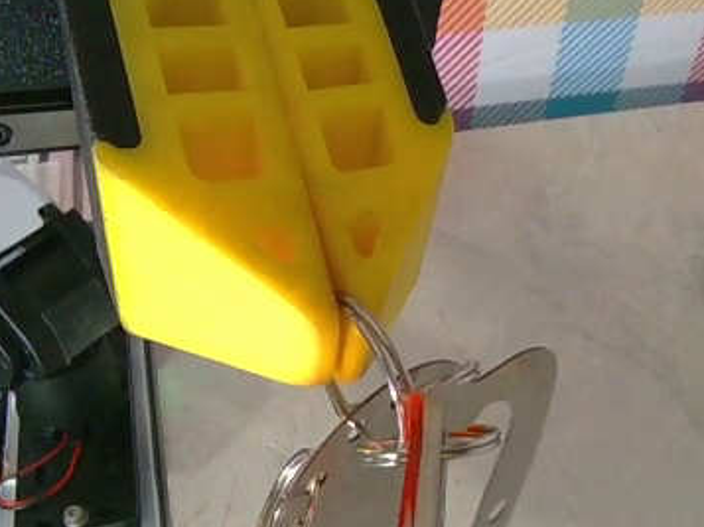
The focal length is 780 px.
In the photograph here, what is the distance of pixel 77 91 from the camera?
0.107m

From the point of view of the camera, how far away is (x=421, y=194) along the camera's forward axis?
108 mm

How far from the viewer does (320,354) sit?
100 mm

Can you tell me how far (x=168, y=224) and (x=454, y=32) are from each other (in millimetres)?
715

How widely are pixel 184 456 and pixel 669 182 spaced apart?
0.502 meters

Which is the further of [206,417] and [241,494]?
[206,417]

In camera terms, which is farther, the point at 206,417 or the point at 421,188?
the point at 206,417

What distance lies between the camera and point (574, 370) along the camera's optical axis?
55.0 cm

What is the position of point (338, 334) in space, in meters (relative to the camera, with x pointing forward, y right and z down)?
(0.100, -0.002, 0.009)

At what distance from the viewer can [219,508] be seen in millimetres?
473

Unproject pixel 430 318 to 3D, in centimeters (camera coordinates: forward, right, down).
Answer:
(58.9, 6.1, 4.2)

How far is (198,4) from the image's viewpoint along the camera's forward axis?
115 mm

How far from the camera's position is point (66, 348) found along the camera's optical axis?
0.428 meters

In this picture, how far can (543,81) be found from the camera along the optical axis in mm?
832

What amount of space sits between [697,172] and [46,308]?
0.593m

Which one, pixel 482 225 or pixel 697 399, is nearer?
pixel 697 399

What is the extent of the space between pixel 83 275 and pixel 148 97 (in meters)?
0.353
